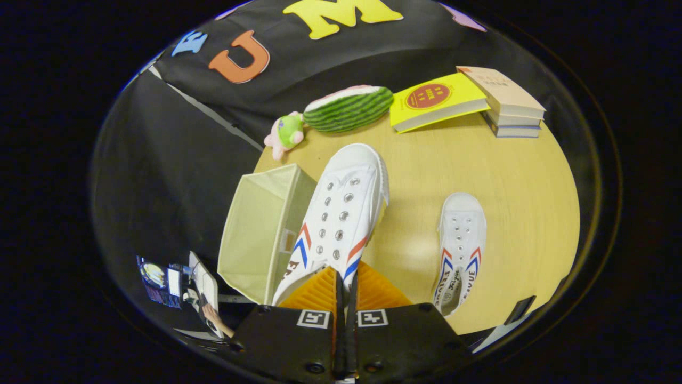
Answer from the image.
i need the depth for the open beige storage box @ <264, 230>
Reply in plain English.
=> About 41.5 centimetres.
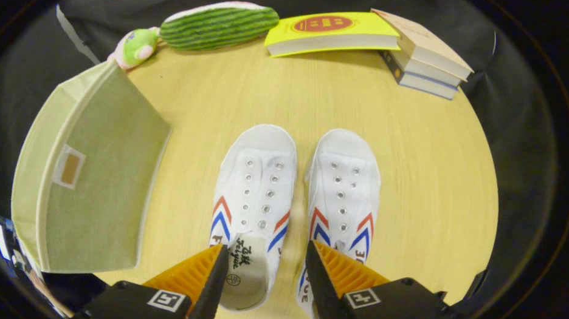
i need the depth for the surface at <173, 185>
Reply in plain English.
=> About 23.4 centimetres.
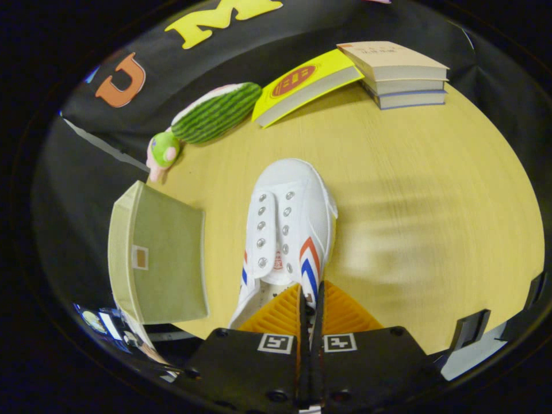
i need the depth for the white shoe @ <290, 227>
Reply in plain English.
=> About 15.3 centimetres.
